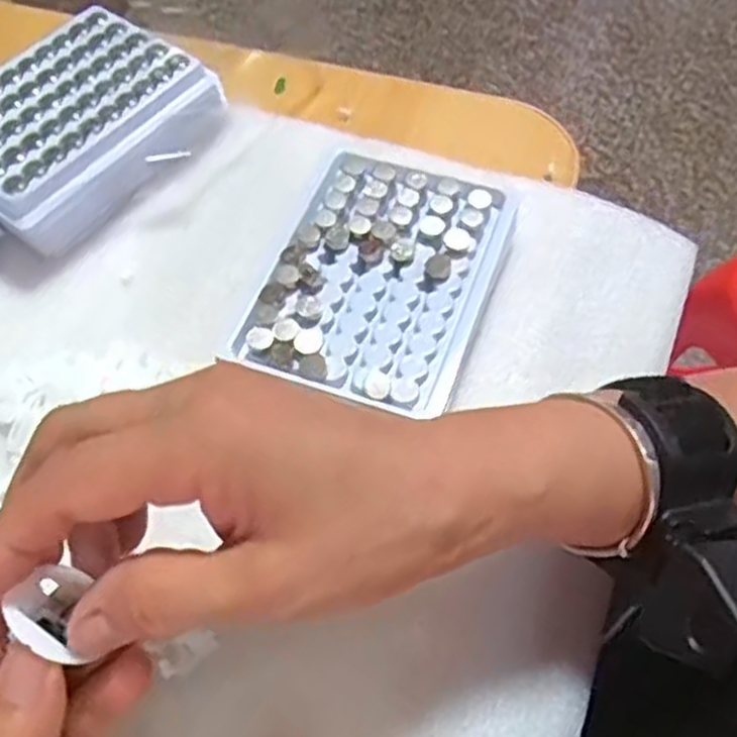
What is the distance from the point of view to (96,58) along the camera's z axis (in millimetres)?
406

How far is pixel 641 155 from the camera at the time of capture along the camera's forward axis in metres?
1.478

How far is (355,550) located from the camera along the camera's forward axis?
0.659 feet

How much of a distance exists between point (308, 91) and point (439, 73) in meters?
1.284

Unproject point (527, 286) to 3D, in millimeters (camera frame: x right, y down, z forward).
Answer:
(74, -38, 364)

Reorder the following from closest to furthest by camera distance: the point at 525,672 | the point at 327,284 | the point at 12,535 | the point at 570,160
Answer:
the point at 12,535 < the point at 525,672 < the point at 327,284 < the point at 570,160

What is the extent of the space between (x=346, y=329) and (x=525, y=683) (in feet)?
0.504

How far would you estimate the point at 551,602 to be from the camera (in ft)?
0.947

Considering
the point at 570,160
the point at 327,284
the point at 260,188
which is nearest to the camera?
the point at 327,284

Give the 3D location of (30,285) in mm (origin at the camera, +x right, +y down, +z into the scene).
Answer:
(-161, -40, 373)

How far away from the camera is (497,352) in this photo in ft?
1.122

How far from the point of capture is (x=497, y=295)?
13.95 inches

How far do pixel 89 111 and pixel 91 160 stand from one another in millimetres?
29

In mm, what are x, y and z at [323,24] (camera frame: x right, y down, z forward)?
(-100, -764, 1738)

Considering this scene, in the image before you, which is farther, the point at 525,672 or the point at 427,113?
the point at 427,113

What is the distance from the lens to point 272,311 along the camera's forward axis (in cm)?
32.9

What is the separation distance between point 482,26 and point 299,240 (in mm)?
1571

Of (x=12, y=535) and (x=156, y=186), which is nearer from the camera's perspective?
(x=12, y=535)

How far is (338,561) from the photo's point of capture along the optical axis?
0.656 feet

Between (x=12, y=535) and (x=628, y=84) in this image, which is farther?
(x=628, y=84)

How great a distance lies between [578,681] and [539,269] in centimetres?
18.2

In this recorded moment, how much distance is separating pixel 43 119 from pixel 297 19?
5.080 ft

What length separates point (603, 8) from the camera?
175.2 cm
